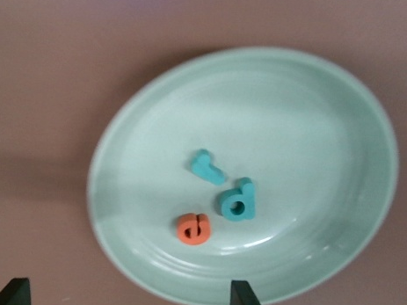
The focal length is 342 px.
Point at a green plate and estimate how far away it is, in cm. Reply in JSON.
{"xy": [330, 110], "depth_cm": 21.4}
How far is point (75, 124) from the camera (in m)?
0.234
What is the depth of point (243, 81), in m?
0.209
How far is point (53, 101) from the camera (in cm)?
22.6
